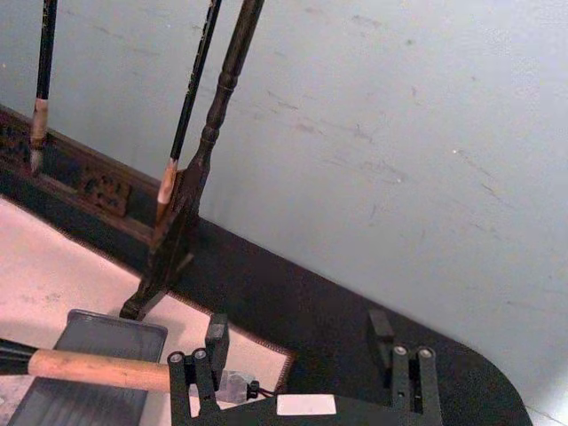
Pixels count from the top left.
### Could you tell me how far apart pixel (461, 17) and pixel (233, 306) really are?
I'd say 35.6 centimeters.

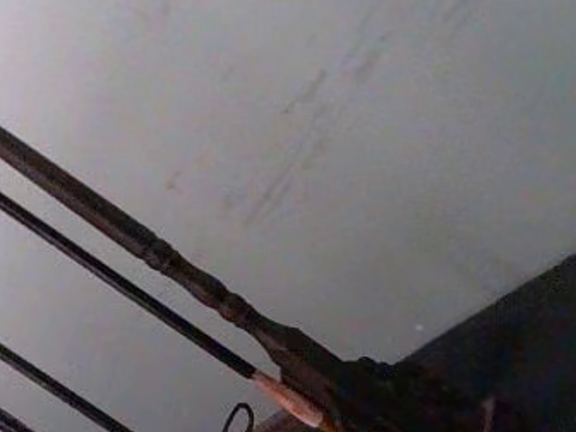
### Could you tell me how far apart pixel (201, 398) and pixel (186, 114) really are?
I'd say 32.8 centimeters.

